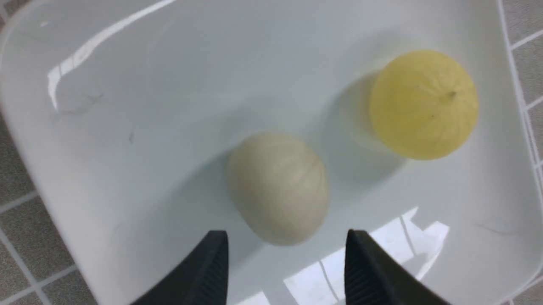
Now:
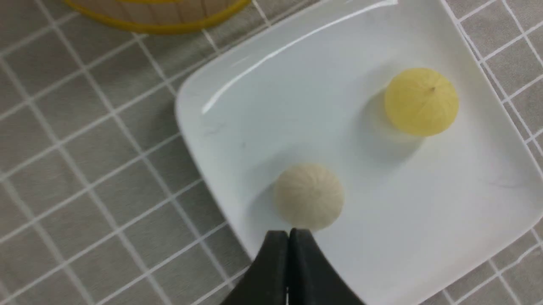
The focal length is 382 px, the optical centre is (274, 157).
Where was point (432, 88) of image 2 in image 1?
[452, 93]
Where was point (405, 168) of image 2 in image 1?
[378, 196]
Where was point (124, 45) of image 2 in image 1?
out of view
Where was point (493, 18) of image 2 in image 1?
out of view
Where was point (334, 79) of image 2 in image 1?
[298, 44]
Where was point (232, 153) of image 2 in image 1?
[105, 149]
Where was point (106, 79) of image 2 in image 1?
out of view
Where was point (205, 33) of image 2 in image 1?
out of view
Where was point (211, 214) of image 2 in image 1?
[59, 247]
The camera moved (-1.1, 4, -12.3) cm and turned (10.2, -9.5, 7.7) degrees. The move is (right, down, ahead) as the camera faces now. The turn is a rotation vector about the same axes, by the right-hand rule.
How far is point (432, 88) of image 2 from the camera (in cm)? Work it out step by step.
Match in image 1: (452, 93)
Lens distortion: small
Corrected for the turn = (452, 93) rotated by (-10.2, 9.5, -7.7) degrees = (525, 129)
Shift in x = 525 − 432 = 93 px
Pixels from centre = 525 − 274 = 251 px
Depth = (focal length × move right − pixels from centre × move ahead) ÷ shift = (382 × (-1.1) − 251 × (-12.3)) ÷ 93 = (-420.2 − (-3087.3)) ÷ 93 = 2667.1 ÷ 93 = 28.7 cm
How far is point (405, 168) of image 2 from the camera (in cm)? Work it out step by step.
Match in image 1: (378, 196)
Lens distortion: small
Corrected for the turn = (378, 196) rotated by (-10.2, 9.5, -7.7) degrees = (464, 251)
Shift in y = 251 − 168 = 83 px
Pixels from centre = 251 − 157 = 94 px
Depth = (focal length × move down − pixels from centre × move ahead) ÷ shift = (382 × 4 − 94 × (-12.3)) ÷ 83 = (1528 − (-1156.2)) ÷ 83 = 2684.2 ÷ 83 = 32.3 cm
